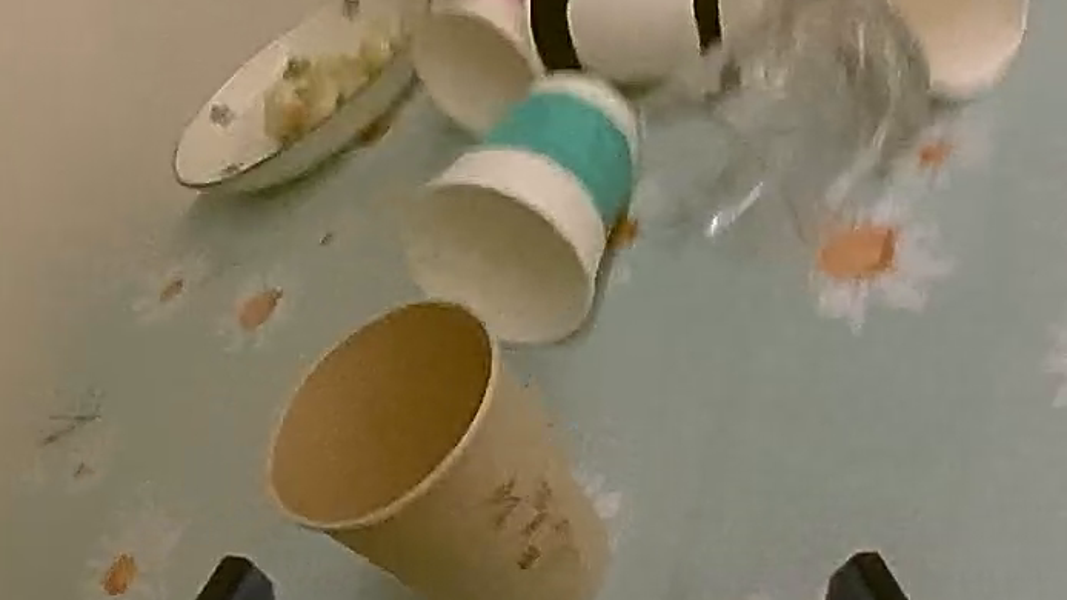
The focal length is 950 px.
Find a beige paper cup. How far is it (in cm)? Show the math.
Location: (386, 456)
Edges: (308, 372), (608, 553)
Apparent size = √((608 − 308)² + (553 − 372)²) = 350 px
True size ≈ 9.9 cm
Depth = focal length × true size / apparent size = 950 × 9.9 / 350 = 26.9 cm
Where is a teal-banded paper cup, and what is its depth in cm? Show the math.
Location: (506, 234)
Edges: (443, 173), (610, 230)
Apparent size = √((610 − 443)² + (230 − 173)²) = 176 px
True size ≈ 6.1 cm
Depth = focal length × true size / apparent size = 950 × 6.1 / 176 = 32.9 cm
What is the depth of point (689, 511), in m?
0.271
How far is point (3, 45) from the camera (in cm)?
72.5
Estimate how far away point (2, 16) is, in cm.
72.1
